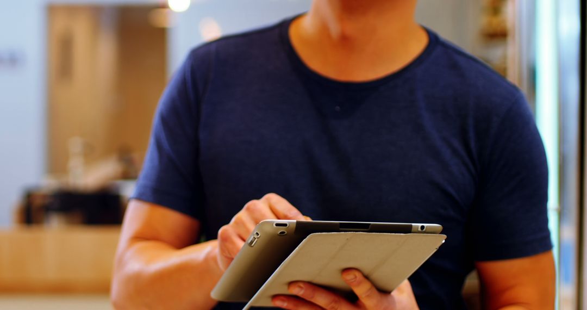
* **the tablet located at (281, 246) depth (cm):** 98.9
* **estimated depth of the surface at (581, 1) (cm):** 145.9
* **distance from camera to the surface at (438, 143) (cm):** 117.8
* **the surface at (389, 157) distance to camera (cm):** 117.7
